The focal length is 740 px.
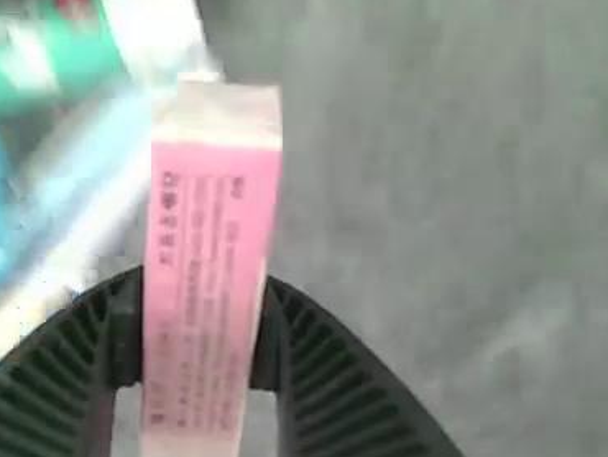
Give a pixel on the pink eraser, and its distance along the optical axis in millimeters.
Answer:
(209, 194), 107 millimeters

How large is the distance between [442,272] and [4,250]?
12.6 cm

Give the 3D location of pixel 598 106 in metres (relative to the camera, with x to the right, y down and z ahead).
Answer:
(0.085, -0.036, 0.226)

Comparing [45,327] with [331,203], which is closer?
[45,327]

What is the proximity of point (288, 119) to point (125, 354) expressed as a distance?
10.7 centimetres

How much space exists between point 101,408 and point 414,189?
13.7 centimetres

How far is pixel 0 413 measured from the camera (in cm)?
9.2

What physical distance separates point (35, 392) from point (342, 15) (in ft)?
0.48

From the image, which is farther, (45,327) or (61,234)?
(61,234)

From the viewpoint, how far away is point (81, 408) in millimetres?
97

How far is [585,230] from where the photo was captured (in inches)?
9.09

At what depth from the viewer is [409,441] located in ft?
0.31

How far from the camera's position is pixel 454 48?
21.6cm

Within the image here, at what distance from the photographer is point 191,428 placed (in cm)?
13.3

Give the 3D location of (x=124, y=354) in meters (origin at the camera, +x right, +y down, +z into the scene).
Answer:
(-0.029, 0.020, 0.120)

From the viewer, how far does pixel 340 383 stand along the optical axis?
0.353 feet

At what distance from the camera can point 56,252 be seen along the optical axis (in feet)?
0.66

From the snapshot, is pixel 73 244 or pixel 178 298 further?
pixel 73 244
